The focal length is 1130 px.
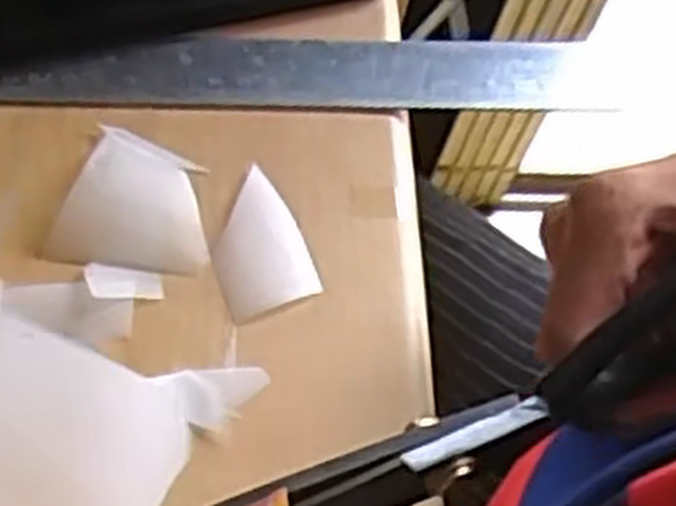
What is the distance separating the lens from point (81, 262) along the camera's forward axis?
342mm

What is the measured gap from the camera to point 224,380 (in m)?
0.33

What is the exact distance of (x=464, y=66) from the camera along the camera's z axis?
40.3 cm

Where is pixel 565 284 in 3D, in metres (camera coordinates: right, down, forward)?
(0.061, 0.009, 0.320)

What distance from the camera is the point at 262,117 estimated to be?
1.251 ft

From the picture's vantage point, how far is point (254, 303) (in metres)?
0.35

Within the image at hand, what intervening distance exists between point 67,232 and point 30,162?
0.03 meters

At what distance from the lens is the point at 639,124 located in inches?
61.86

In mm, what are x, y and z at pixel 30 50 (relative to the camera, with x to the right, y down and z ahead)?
(-105, -69, 376)

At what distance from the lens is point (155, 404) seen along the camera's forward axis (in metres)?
0.25

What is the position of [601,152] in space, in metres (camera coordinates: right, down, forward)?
(0.346, -0.133, 1.574)

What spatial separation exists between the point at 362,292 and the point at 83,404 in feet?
0.43

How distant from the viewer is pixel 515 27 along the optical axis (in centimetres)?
103.5

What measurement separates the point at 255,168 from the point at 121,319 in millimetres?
68

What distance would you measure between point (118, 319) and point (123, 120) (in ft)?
0.25

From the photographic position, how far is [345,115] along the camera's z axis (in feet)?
1.27
